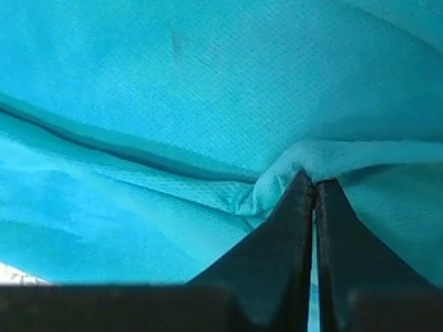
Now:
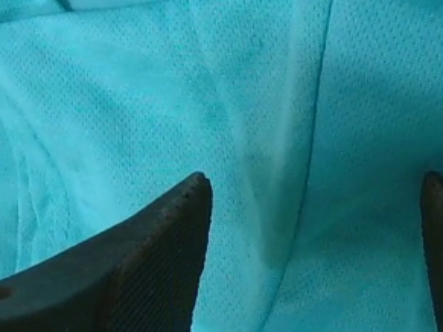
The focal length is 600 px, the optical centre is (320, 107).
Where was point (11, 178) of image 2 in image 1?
out of view
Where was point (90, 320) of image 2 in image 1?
on the gripper
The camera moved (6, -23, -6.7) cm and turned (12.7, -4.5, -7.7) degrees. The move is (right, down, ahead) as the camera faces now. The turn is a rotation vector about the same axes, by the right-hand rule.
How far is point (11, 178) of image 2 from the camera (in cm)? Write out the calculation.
Match in image 1: out of view, so can't triangulate
Depth by eye ≈ 20.8 cm
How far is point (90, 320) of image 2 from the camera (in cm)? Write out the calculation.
Match in image 1: it moves with the camera, so can't triangulate
Depth by eye ≈ 7.2 cm
